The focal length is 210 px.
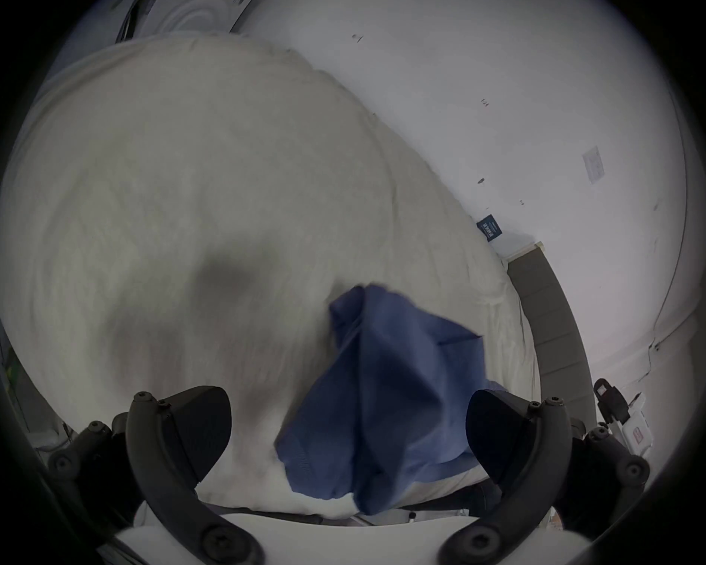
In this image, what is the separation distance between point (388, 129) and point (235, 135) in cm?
73.1

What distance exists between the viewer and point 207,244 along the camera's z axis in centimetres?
11.9

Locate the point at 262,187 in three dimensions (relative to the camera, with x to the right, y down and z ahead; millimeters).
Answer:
(-81, -85, 168)

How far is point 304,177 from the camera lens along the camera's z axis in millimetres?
212

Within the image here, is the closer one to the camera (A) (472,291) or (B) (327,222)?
(B) (327,222)

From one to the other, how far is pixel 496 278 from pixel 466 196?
0.567 m

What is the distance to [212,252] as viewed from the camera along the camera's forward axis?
11.9 cm

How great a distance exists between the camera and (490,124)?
2.314 feet

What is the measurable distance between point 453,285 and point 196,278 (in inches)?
14.92

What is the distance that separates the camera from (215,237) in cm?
12.4

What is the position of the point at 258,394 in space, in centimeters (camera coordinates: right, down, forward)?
(-5.4, 6.5, 10.5)

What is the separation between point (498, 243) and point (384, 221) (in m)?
1.305

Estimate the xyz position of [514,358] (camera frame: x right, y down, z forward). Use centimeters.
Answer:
(52.2, 24.4, 53.3)

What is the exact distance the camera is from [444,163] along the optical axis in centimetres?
93.6

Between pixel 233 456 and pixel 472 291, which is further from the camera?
pixel 472 291

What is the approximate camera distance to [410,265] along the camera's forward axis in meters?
0.276

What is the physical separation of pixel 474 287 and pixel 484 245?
57.5 cm

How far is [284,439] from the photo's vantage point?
0.099m

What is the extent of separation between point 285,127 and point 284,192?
13.9cm

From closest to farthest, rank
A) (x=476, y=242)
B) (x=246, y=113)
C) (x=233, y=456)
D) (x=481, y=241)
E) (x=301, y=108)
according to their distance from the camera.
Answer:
(x=233, y=456), (x=246, y=113), (x=301, y=108), (x=476, y=242), (x=481, y=241)

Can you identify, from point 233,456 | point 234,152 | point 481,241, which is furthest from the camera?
point 481,241

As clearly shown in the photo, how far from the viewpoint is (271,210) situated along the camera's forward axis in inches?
6.49

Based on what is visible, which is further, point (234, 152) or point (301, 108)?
point (301, 108)
